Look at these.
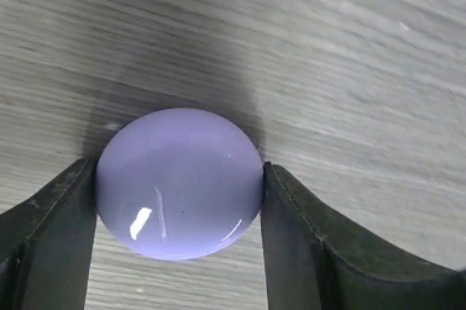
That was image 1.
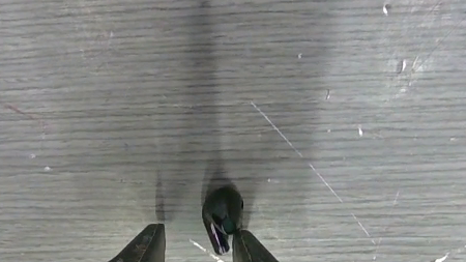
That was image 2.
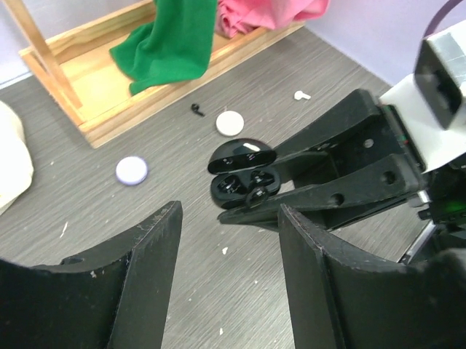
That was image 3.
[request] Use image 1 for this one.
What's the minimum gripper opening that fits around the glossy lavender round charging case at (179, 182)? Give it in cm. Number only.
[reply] 4.6
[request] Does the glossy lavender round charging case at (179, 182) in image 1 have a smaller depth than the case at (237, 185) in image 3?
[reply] Yes
